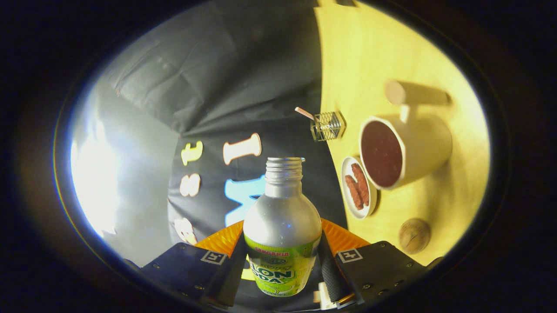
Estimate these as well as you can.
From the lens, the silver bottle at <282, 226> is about 8 centimetres away.
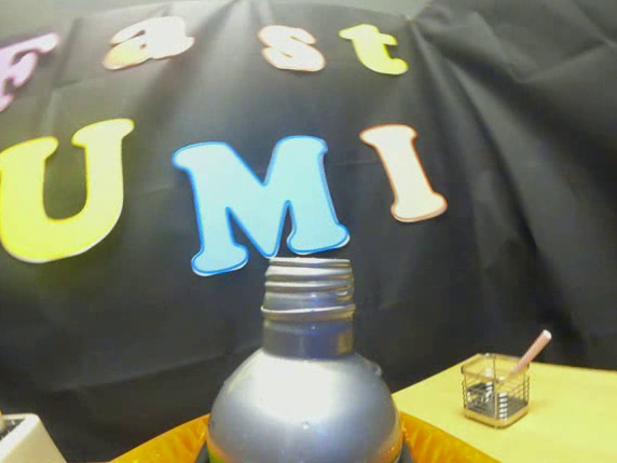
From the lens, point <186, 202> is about 61 centimetres away.
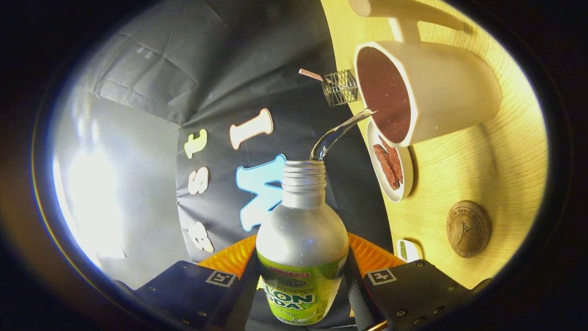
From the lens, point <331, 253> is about 8 centimetres away.
